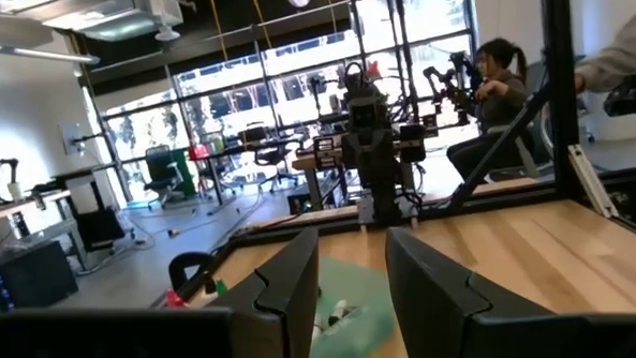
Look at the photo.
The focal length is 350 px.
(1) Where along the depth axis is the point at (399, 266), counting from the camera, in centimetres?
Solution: ~9 cm
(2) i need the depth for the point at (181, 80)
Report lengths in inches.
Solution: ~184 in
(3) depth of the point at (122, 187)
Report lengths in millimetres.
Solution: ~4792 mm
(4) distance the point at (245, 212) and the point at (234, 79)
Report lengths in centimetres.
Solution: ~177 cm
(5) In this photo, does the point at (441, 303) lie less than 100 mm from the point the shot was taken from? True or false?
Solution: True
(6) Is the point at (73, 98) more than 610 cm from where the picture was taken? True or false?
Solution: False
